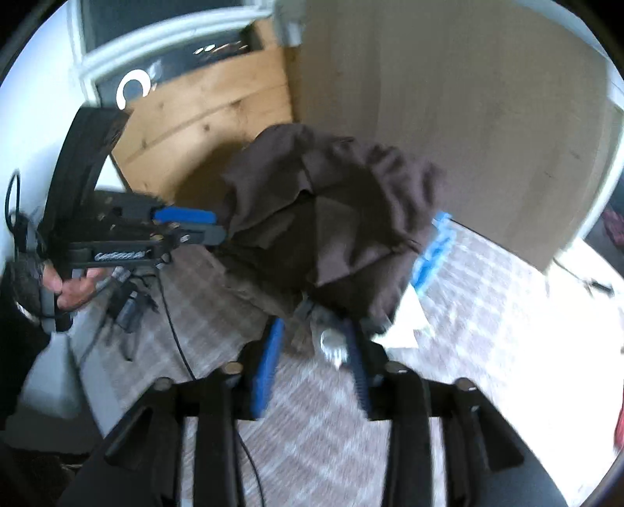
the spot at pixel (237, 64) depth from viewpoint:
33.0 centimetres.
larger camera distance the spot at pixel (232, 210) or the spot at pixel (387, 301):
The spot at pixel (232, 210).
depth to the spot at pixel (353, 229):
21.4 centimetres.
measured depth of the spot at pixel (514, 273):
28.4 centimetres.
farthest of the spot at pixel (124, 181) and the spot at pixel (383, 368):
The spot at pixel (124, 181).
estimated 3D distance, the spot at pixel (514, 273) to the spot at pixel (237, 64):
61.8 centimetres.
